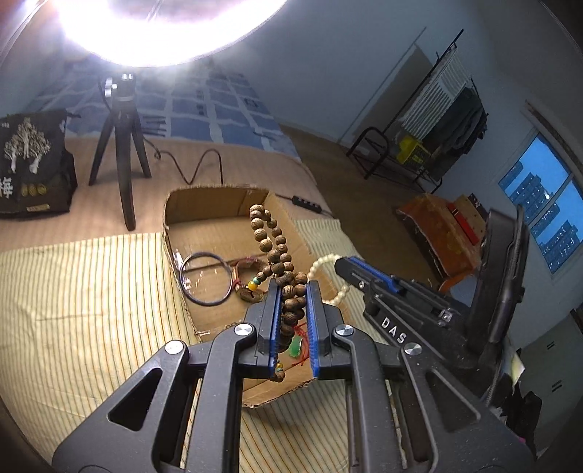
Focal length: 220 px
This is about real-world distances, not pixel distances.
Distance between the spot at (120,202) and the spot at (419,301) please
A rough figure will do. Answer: Best guess: 0.40m.
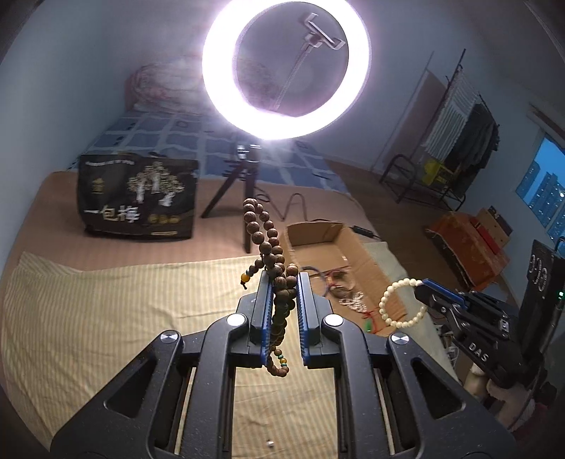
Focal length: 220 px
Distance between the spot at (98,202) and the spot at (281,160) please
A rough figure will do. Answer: Best guess: 0.66m.
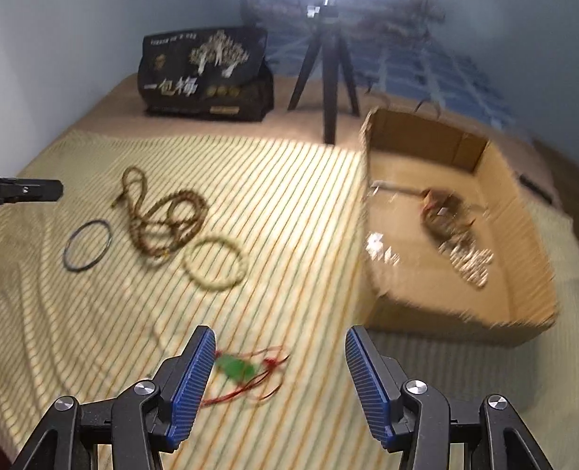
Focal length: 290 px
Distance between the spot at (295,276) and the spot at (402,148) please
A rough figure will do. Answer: Best guess: 0.23m.
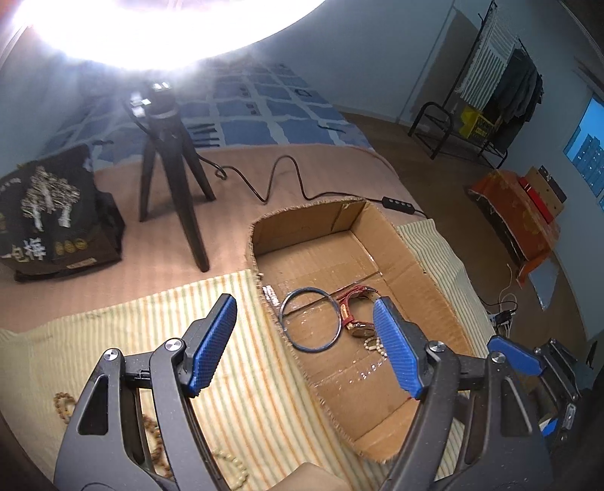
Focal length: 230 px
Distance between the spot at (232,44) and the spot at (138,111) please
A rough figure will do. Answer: Best guess: 0.09m.
